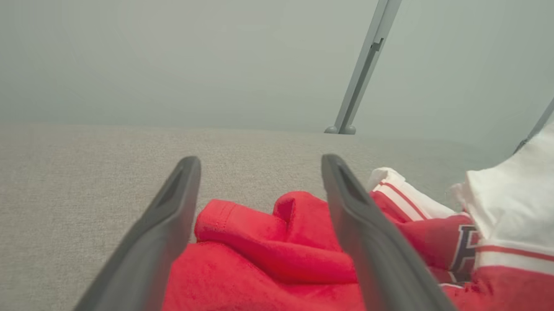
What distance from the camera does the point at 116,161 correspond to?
0.307 meters

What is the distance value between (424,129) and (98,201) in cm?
101.9

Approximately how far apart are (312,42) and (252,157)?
45.4 centimetres

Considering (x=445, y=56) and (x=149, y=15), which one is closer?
(x=149, y=15)

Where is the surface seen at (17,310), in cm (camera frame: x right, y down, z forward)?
(-14.5, 8.7, 17.1)

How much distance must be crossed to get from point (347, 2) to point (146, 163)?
60.4 cm

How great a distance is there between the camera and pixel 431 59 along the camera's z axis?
0.883m

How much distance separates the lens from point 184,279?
7.26 inches

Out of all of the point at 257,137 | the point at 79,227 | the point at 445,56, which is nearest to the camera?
the point at 79,227

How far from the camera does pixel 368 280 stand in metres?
0.072

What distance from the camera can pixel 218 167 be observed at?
337 millimetres

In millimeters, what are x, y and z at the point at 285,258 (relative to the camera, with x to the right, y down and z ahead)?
(5, 67, 210)

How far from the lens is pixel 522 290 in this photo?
0.195m

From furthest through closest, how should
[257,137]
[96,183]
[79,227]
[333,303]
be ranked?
[257,137], [96,183], [79,227], [333,303]

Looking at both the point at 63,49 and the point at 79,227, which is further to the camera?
the point at 63,49

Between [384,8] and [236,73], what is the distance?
0.399 meters

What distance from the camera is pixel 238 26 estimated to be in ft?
2.067

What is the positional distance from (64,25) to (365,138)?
0.562 m

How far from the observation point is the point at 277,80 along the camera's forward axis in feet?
2.438

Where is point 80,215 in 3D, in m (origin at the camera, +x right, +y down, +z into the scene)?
(-0.151, 0.046, 0.235)

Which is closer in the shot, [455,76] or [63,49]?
[63,49]

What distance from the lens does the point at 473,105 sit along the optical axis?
106.5 cm
